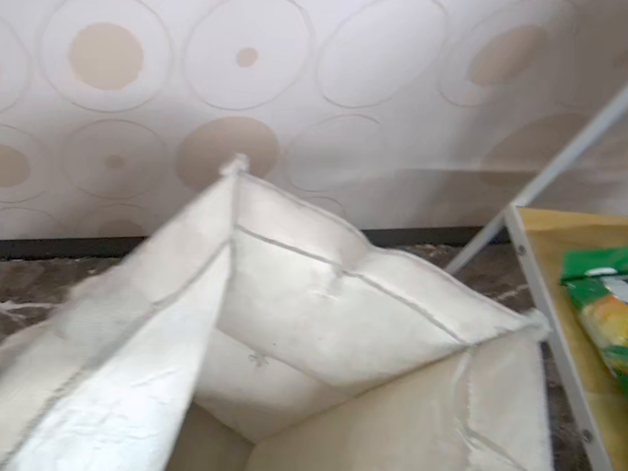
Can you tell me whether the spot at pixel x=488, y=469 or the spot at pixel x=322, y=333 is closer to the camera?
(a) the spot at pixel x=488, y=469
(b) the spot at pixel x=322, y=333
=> (a)
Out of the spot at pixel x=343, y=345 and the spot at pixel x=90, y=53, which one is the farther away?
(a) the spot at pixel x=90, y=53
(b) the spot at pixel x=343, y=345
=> (a)
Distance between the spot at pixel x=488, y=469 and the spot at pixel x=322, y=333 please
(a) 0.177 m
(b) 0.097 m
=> (b)
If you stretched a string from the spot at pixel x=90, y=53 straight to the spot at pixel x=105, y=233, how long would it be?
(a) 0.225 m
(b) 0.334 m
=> (a)
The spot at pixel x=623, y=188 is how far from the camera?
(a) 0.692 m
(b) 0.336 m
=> (a)
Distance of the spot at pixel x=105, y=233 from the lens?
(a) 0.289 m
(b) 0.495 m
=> (b)
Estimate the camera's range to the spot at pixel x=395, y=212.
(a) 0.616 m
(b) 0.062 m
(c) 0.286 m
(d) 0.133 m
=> (a)
